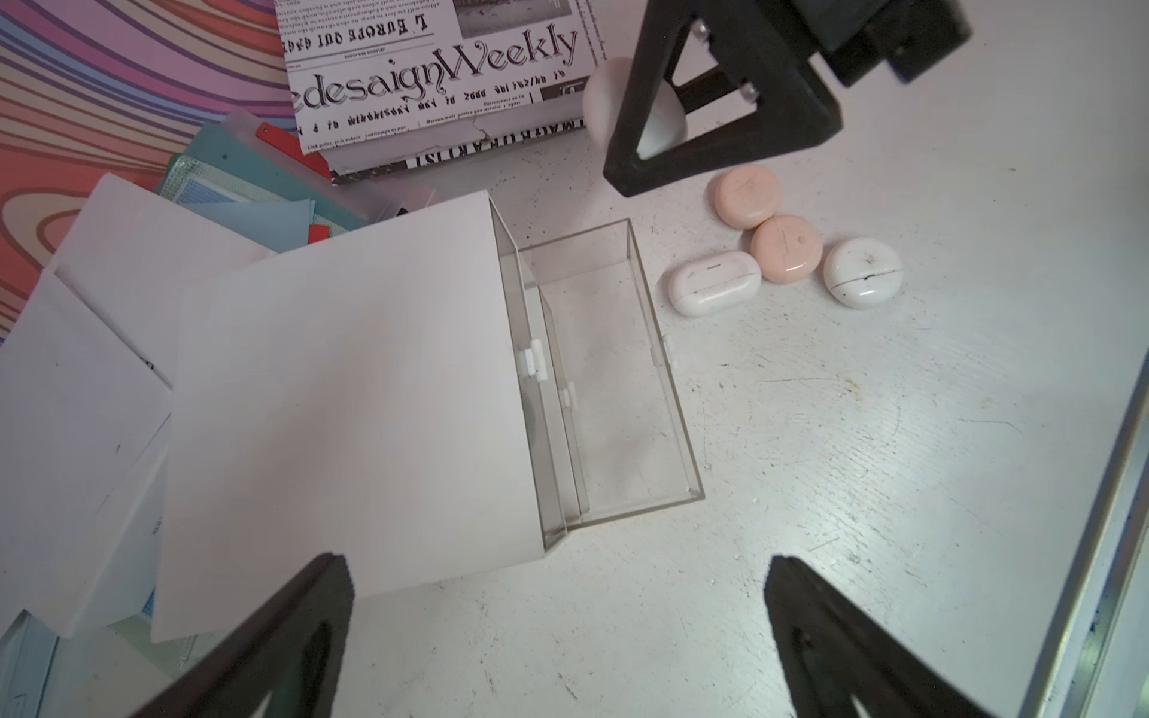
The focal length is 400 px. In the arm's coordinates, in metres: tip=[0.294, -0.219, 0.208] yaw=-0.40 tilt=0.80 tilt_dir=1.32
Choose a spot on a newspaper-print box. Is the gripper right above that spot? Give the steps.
Newspaper-print box: at (435, 80)
Where the gripper would land: (620, 521)
Error right in the picture ≈ -0.131 m
Error up in the picture ≈ 0.313 m
Picture right, in the arm's axes = (cos(yaw), sin(yaw)) = (cos(-0.40), sin(-0.40)) = (0.921, -0.389)
Picture up, in the arm's axes = (-sin(yaw), cos(yaw)) = (0.389, 0.921)
Move = error right × picture right + error up × picture up = -0.131 × (0.921, -0.389) + 0.313 × (0.389, 0.921) = (0.001, 0.339) m
Target = tip + move = (0.294, -0.219) + (0.001, 0.339) = (0.295, 0.120) m
Length of the move = √(0.001² + 0.339²) = 0.339 m
Lined up (within 0.02 m)? 0.339 ≥ 0.02, so no
